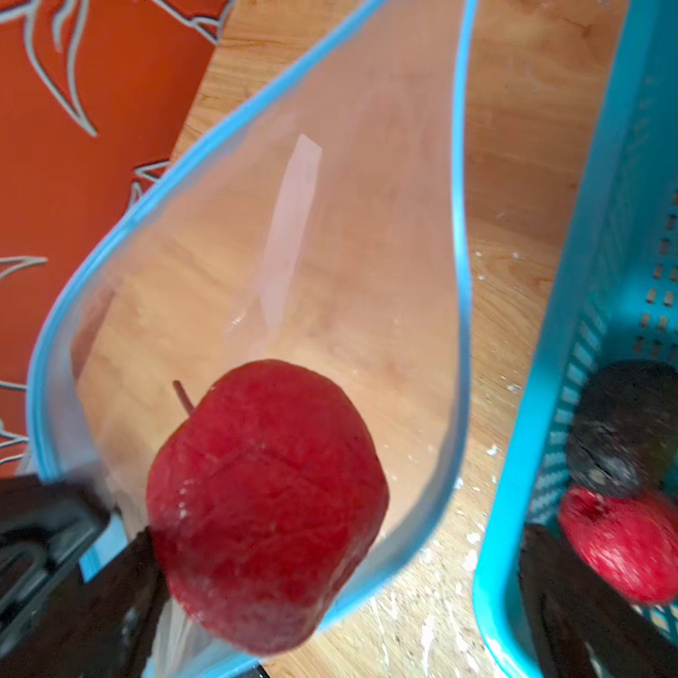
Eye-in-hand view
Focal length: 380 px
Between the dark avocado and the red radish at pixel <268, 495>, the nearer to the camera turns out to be the red radish.
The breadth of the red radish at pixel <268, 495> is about 5 centimeters.
